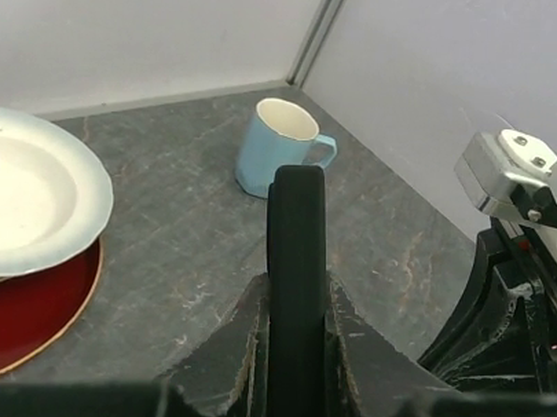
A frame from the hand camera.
Q1. Which of pixel <84, 30> or pixel <156, 275> is the shorter distance from the camera?
A1. The closer one is pixel <156, 275>.

Q2. Which has the larger depth value, pixel <8, 340> or pixel <281, 2>?
A2. My answer is pixel <281, 2>.

Q3. Range to pixel <436, 83>?
A3. 85.9cm, roughly.

